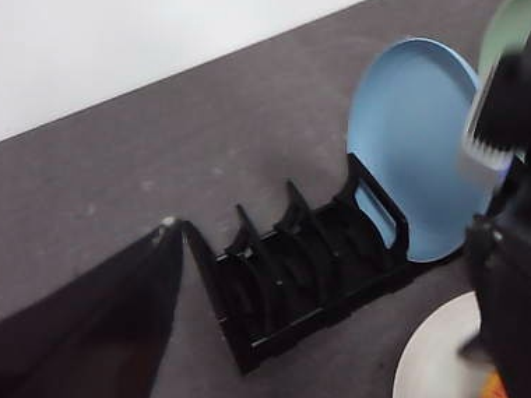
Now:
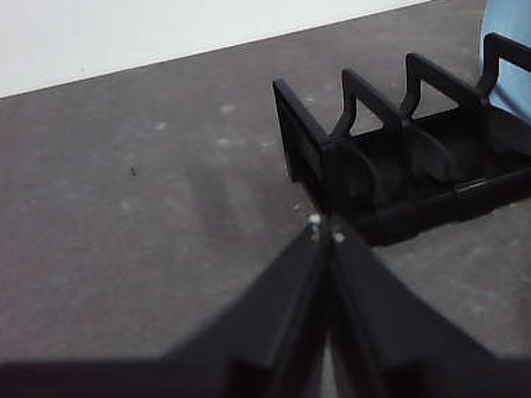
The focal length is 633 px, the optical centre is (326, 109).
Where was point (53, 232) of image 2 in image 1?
hidden
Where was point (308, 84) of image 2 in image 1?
[213, 150]
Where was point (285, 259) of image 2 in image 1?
on the gripper
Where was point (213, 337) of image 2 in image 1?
on the gripper
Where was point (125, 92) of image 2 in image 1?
[52, 160]
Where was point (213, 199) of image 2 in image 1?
hidden
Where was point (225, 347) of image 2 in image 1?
on the gripper
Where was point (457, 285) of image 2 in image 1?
[322, 394]
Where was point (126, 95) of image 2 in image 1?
[54, 165]
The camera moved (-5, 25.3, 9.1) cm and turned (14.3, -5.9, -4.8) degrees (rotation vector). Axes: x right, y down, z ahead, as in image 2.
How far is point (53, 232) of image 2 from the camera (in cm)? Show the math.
Match in image 1: hidden, so can't triangulate
Estimated depth: about 45.1 cm
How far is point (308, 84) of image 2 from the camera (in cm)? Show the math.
Match in image 1: (213, 150)
Lens distortion: small
With the camera's turn undone = (213, 150) rotated by (-14.3, 5.9, 4.8) degrees = (266, 306)
Disparity in y = 306 - 84 = 222 px
Pixels from centre = 306 - 109 = 197 px
Depth = (focal length * move down - pixels from centre * move ahead) / disparity = (633 * 25.3 - 197 * 9.1) / 222 = (16014.9 - 1792.7) / 222 = 14222.2 / 222 = 64.1 cm
